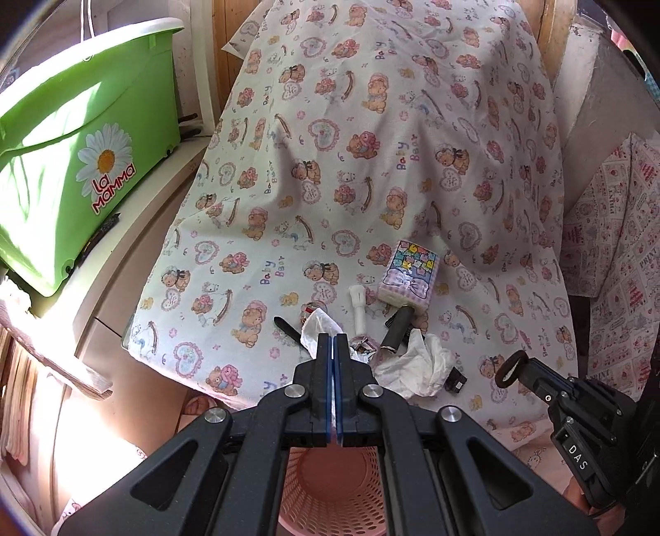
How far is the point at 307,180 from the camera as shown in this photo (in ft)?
0.908

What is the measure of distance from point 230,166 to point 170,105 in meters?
0.217

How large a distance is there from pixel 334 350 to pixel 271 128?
0.828 ft

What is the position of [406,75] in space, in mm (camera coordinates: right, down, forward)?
(81, -207, 193)

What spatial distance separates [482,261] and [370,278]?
0.151 metres

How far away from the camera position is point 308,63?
219 mm

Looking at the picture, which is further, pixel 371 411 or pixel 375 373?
pixel 375 373

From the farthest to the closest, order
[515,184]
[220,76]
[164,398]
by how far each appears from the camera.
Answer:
[164,398], [220,76], [515,184]

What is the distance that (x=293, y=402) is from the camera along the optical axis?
0.072m

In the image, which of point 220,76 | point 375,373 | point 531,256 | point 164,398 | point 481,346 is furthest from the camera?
point 164,398

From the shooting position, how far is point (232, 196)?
0.294m

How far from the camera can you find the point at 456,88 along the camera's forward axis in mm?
210

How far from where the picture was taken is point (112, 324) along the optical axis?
262 mm

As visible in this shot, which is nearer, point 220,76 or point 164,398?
point 220,76

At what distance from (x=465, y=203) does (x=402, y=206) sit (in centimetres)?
7.6

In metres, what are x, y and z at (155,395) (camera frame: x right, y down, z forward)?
(-0.339, 0.236, 0.370)

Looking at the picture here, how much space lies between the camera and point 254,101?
0.913 feet

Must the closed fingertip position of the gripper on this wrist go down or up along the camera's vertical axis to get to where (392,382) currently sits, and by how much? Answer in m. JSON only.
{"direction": "down", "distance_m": 0.058}

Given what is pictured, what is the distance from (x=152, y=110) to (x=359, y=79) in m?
0.337

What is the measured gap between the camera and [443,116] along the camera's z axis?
7.93 inches

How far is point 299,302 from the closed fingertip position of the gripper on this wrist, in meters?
0.123

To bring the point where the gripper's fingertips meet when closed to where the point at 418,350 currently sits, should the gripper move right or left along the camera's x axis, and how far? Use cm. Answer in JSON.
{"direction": "right", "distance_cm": 8.0}

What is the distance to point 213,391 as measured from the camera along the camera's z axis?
0.639 feet

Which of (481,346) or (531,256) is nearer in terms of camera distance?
(481,346)

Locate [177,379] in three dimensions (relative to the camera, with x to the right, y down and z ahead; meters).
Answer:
(-0.147, 0.102, 0.200)

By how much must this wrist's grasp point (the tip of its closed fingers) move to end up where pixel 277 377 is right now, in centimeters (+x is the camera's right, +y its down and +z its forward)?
(-4.3, 5.4, 7.2)

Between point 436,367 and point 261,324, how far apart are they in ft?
0.539
